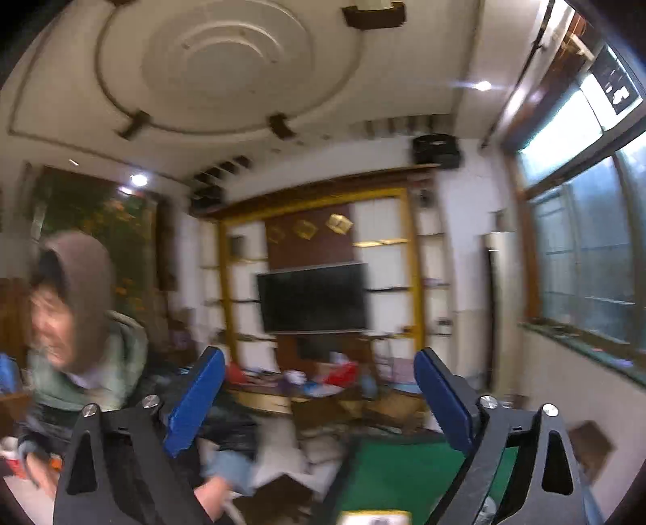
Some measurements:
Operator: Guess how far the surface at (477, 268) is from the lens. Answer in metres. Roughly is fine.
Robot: 2.18 metres
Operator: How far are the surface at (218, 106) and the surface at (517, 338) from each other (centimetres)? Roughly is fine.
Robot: 336 centimetres
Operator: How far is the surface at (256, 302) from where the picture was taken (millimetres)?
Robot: 2946 millimetres
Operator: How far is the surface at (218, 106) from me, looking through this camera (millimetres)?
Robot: 1650 millimetres
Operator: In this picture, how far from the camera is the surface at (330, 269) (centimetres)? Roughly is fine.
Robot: 254 centimetres
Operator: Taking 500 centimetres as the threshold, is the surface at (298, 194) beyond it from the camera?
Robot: no
